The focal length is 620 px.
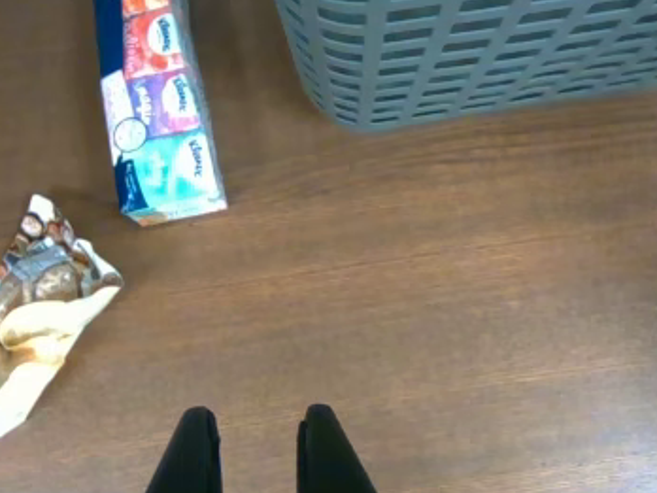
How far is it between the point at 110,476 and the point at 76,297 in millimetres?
139

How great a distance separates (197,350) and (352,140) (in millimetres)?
210

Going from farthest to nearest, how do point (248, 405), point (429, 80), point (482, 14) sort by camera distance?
point (248, 405) → point (429, 80) → point (482, 14)

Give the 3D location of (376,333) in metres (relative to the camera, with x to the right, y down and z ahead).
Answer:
(0.036, 0.066, 0.476)

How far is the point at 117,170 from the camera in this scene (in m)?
0.447

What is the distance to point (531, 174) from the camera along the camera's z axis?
0.502 metres

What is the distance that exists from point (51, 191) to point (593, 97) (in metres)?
0.453

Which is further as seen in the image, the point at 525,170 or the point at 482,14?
the point at 525,170

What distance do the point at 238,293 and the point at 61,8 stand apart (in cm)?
31.2

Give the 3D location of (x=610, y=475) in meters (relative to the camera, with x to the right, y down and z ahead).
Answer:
(0.201, 0.163, 0.455)

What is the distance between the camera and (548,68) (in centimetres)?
40.5

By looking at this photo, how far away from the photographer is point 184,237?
0.492 metres

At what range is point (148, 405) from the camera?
464mm

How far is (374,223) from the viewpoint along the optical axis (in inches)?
19.44

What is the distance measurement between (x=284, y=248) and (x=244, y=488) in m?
0.182

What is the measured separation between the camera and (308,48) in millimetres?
349

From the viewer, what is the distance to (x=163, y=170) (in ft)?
1.458

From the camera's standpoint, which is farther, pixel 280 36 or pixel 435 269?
pixel 280 36

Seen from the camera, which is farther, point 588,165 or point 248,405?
point 588,165

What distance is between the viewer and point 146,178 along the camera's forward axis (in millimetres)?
443

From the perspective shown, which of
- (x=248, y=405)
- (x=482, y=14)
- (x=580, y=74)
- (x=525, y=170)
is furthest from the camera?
(x=525, y=170)

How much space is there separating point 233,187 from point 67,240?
0.137 m

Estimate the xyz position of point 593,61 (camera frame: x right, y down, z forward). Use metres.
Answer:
(0.172, -0.121, 0.405)
